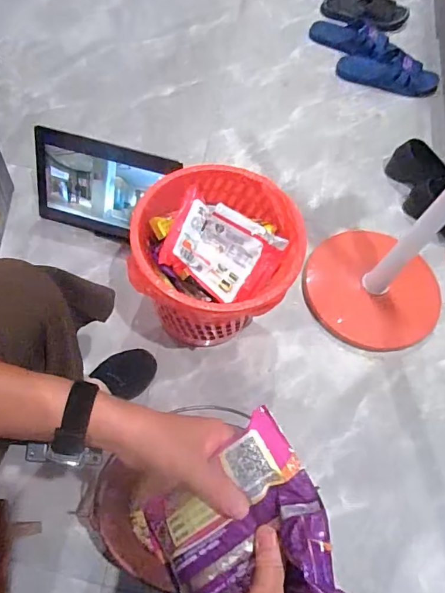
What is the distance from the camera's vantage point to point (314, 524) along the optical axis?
35.0 cm

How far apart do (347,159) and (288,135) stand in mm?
165

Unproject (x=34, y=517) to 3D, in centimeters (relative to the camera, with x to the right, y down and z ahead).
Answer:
(-32.7, 38.2, 76.2)

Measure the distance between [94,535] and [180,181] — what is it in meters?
0.632

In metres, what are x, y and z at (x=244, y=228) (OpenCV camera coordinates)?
(0.032, -0.115, 0.792)

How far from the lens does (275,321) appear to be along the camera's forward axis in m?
0.994

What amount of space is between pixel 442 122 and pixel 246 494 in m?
1.286

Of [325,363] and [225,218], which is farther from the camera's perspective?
[325,363]

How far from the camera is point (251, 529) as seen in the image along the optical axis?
1.230 ft

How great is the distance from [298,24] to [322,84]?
0.909 ft

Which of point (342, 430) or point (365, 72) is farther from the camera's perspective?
point (365, 72)

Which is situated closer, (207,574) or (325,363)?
(207,574)

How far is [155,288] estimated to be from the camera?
2.356 ft

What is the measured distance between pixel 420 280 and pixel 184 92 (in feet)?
2.532

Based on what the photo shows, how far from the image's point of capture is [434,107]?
1372 millimetres

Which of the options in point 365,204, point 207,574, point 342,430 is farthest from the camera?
point 365,204

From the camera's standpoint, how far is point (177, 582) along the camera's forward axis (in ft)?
1.352

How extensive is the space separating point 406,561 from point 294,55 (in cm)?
131.1

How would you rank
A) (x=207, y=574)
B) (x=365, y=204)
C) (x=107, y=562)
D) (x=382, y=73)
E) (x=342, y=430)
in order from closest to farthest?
1. (x=207, y=574)
2. (x=107, y=562)
3. (x=342, y=430)
4. (x=365, y=204)
5. (x=382, y=73)

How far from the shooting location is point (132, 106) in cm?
121.0

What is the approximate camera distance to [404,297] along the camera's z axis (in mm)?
1015

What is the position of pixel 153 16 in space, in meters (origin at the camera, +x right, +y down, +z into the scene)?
(-0.261, -1.031, 1.692)

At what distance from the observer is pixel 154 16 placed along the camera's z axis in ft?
5.540
